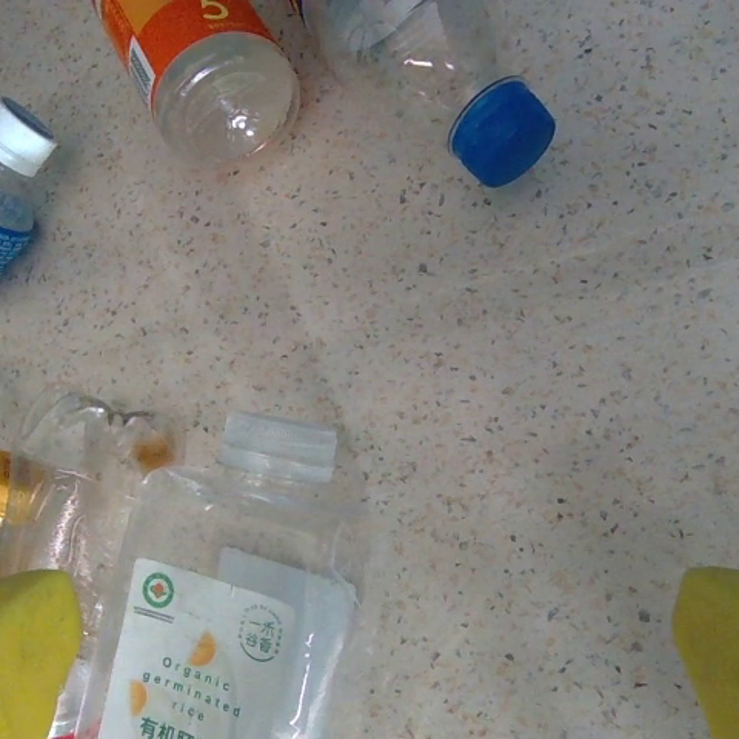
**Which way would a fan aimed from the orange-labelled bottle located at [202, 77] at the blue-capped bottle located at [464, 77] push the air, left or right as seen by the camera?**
right

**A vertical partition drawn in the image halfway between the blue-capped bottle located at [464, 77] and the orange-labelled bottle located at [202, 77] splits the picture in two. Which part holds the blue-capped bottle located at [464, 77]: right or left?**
right

